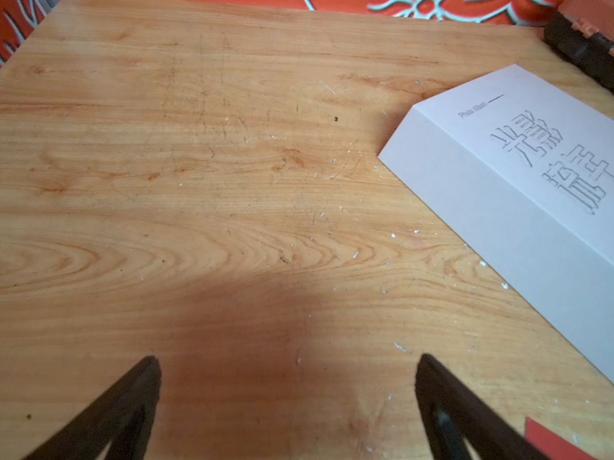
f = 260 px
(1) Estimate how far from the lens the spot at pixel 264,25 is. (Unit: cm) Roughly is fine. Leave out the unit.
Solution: 30
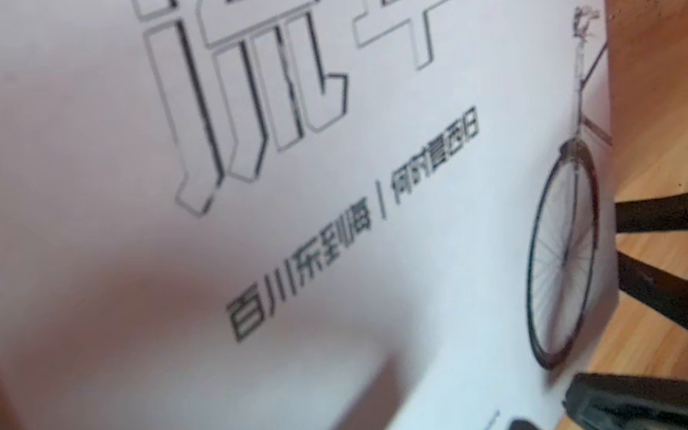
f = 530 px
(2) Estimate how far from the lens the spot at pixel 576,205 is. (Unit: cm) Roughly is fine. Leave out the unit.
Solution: 18
